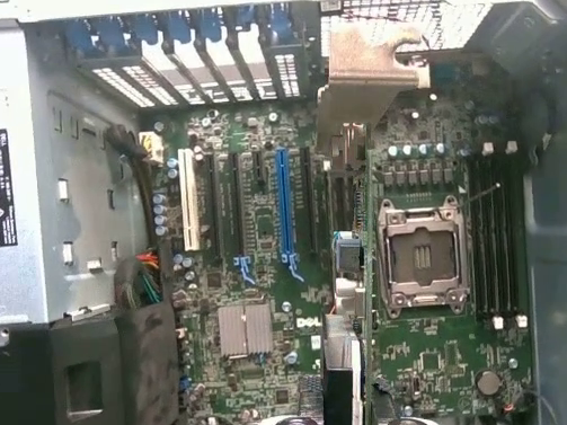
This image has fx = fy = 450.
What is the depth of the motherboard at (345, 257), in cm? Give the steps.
True size ≈ 30.8 cm
Edge pixels: (174, 285), (522, 230)
Apparent size = √((522 - 174)² + (285 - 230)²) = 352 px
Depth = focal length · true size / apparent size = 450 · 30.8 / 352 = 39.4 cm
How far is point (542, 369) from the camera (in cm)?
37.4
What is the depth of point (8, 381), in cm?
24.1
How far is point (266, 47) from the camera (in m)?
0.280
